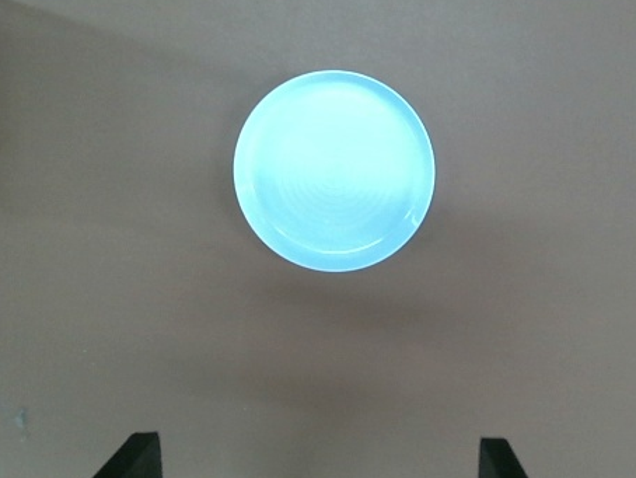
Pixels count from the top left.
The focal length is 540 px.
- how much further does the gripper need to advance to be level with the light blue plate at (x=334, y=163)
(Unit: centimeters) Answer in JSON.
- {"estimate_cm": 36}
